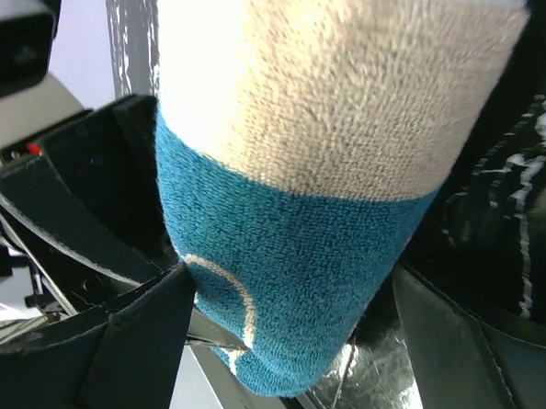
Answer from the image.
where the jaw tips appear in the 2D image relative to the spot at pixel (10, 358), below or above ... above
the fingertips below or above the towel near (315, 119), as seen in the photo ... below
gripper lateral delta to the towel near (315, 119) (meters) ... right: 0.006
